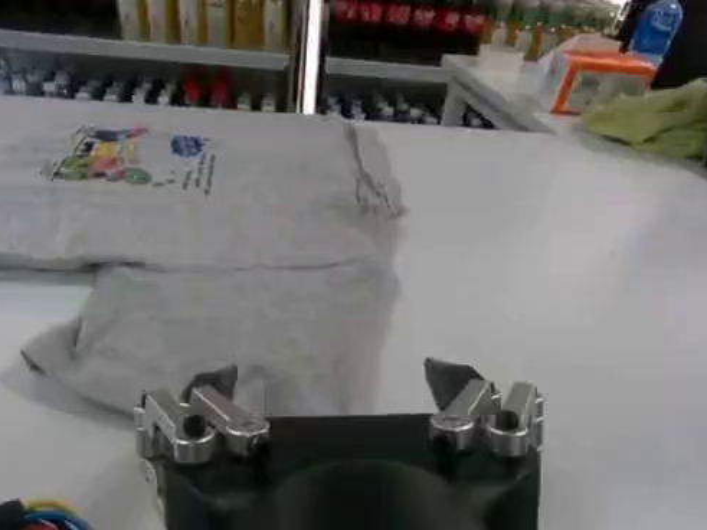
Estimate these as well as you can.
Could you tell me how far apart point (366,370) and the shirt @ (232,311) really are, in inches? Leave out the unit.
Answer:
3.5
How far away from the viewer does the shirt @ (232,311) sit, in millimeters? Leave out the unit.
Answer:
287
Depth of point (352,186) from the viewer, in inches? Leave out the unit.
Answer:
18.1
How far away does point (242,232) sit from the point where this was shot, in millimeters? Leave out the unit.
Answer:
365
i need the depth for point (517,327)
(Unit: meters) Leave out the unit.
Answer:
0.317
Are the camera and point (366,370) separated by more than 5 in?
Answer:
yes
